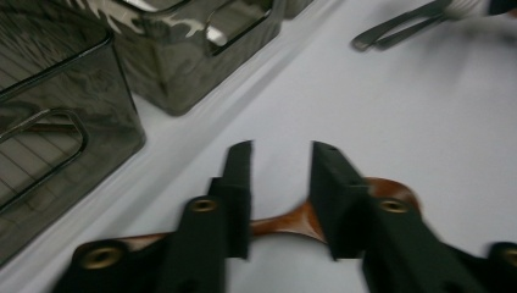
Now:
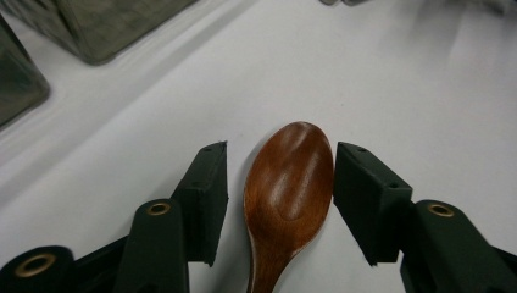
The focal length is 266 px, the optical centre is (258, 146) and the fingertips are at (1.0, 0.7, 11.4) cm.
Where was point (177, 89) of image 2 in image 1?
[242, 133]
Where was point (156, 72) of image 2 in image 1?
[224, 120]
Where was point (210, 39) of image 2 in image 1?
[264, 89]
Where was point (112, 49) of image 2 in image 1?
[190, 102]
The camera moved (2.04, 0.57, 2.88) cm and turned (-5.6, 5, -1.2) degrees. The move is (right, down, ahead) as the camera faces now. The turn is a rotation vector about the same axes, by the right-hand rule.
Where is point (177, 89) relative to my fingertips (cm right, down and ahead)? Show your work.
In image 1: (242, 133)
Lens distortion: small
Without the rotation = (242, 133) rotated by (5.6, -5, 1.2) degrees = (219, 106)
Disparity in x = 219 − 177 = 42 px
Pixels from centre = 219 − 258 = -39 px
Depth = (focal length × move right − pixels from centre × move ahead) / disparity = (266 × 2.04 − (-39) × 2.88) / 42 = (542.64 − (-112.32)) / 42 = 654.96 / 42 = 15.6 cm
Right of the camera = (x − centre x) × depth / focal length = (177 − 258) × 15.6 / 266 = -4.8 cm
Down from the camera = (y − centre y) × depth / focal length = (89 − 146) × 15.6 / 266 = -3.3 cm
Offset = (right, down, depth) − fingertips = (-4.8, -3.3, 15.6) − (1.0, 0.7, 11.4) = (-5.8, -4.0, 4.2) cm
Would closing now pinch that exact spot? no
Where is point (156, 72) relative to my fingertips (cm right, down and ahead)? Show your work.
In image 1: (224, 120)
Lens distortion: small
Without the rotation = (224, 120) rotated by (5.6, -5, 1.2) degrees = (200, 92)
Disparity in x = 200 − 156 = 44 px
Pixels from centre = 200 − 258 = -58 px
Depth = (focal length × move right − pixels from centre × move ahead) / disparity = (266 × 2.04 − (-58) × 2.88) / 44 = (542.64 − (-167.04)) / 44 = 709.68 / 44 = 16.1 cm
Right of the camera = (x − centre x) × depth / focal length = (156 − 258) × 16.1 / 266 = -6.2 cm
Down from the camera = (y − centre y) × depth / focal length = (72 − 146) × 16.1 / 266 = -4.5 cm
Offset = (right, down, depth) − fingertips = (-6.2, -4.5, 16.1) − (1.0, 0.7, 11.4) = (-7.2, -5.2, 4.7) cm
Would closing now pinch that exact spot? no
